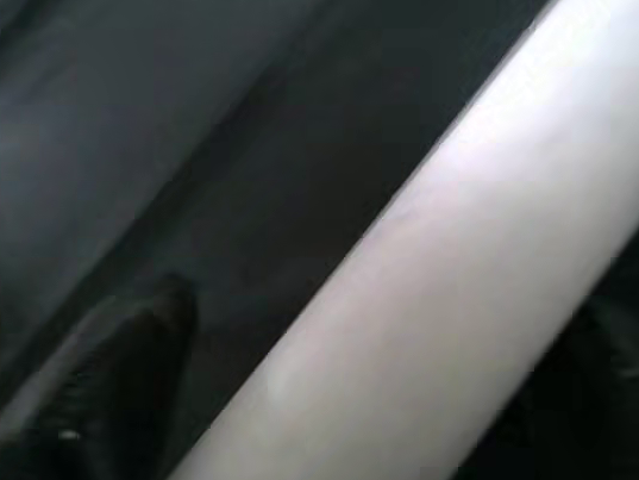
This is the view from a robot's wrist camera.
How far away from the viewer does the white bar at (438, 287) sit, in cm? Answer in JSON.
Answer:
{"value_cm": 7.0}
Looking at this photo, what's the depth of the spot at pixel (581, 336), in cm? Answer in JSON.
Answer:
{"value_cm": 7.2}
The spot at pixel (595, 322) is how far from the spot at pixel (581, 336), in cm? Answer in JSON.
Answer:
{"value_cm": 0.3}
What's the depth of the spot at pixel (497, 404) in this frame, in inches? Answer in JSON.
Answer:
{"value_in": 2.7}
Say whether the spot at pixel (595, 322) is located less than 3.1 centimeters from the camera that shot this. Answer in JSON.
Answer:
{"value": false}
